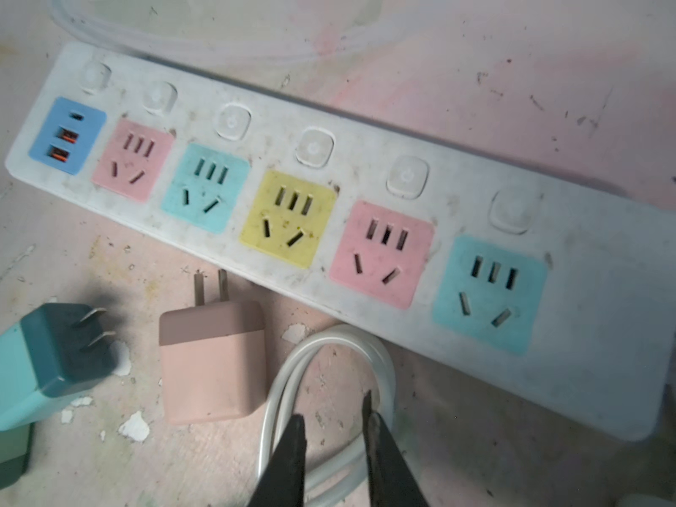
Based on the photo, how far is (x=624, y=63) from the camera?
15.7 cm

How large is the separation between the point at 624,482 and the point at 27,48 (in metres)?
0.425

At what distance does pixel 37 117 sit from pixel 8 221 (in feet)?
0.237

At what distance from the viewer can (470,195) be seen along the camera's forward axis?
4.77 inches

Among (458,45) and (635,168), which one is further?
(458,45)

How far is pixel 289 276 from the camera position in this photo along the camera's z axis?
0.122 metres

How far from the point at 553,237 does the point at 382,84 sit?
11.6 centimetres

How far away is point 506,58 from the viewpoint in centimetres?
16.3

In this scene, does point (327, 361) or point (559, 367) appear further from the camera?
point (327, 361)

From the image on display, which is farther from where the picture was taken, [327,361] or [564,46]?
[564,46]

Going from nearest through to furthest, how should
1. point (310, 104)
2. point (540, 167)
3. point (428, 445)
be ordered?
1. point (428, 445)
2. point (540, 167)
3. point (310, 104)

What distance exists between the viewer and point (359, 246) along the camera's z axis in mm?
122

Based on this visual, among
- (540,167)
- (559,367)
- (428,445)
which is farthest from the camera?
(540,167)

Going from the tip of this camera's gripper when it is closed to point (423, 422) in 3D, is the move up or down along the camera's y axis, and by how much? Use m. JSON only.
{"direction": "down", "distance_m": 0.019}

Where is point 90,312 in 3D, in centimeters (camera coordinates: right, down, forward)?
(-12.6, 2.8, 13.9)

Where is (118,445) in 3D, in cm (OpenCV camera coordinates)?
(-11.4, 9.3, 14.1)

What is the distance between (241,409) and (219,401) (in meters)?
0.010

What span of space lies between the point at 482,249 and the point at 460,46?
0.395ft

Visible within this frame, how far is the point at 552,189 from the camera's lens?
11.8 centimetres

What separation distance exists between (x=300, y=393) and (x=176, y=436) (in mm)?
67

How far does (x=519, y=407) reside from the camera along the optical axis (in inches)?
5.06

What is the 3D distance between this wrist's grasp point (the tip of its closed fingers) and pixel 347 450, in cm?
4.9

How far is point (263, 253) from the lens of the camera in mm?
125

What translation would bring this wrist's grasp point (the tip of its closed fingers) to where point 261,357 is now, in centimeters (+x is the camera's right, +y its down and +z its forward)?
(-3.5, -0.6, 4.4)

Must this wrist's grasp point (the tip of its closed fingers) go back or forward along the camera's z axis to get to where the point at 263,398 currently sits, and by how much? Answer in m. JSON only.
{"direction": "forward", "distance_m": 0.041}

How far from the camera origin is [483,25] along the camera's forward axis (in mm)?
169

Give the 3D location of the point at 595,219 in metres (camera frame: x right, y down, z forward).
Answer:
(0.100, -0.012, 0.114)
